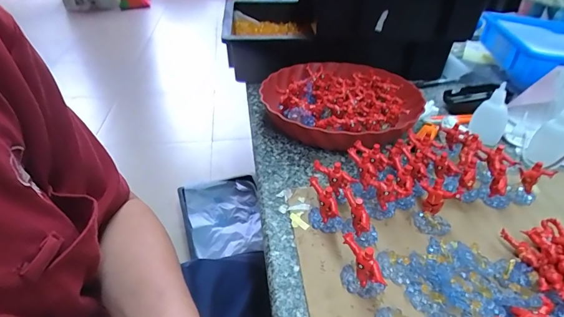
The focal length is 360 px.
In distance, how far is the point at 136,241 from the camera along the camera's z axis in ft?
0.99

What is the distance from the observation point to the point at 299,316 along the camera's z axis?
11.97 inches

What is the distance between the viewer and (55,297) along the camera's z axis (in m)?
0.21

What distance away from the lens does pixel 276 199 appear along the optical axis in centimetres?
42.2

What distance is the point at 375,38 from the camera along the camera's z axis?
604 mm

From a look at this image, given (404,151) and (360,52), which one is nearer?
(404,151)

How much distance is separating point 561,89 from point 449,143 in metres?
0.23

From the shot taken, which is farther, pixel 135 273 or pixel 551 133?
pixel 551 133

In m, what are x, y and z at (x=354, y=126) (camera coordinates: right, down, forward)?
(0.097, -0.042, 0.475)

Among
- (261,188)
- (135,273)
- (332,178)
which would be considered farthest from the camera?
(261,188)

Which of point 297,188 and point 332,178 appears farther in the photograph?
point 297,188

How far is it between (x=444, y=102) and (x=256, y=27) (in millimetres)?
459

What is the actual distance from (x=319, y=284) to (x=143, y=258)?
15.4cm

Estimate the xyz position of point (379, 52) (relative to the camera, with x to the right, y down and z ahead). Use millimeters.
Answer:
(171, -187, 630)

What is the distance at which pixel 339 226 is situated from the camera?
0.38m

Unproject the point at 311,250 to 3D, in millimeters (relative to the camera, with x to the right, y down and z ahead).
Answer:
(29, 92, 359)

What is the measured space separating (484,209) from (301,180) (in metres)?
0.21

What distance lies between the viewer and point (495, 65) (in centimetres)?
74.9

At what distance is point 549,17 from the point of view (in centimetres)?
87.7

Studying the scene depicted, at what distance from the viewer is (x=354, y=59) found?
2.166ft

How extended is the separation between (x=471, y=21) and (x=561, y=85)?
0.17 meters

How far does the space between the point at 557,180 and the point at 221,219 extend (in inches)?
40.84

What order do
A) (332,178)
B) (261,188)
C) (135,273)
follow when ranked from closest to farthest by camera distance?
1. (135,273)
2. (332,178)
3. (261,188)
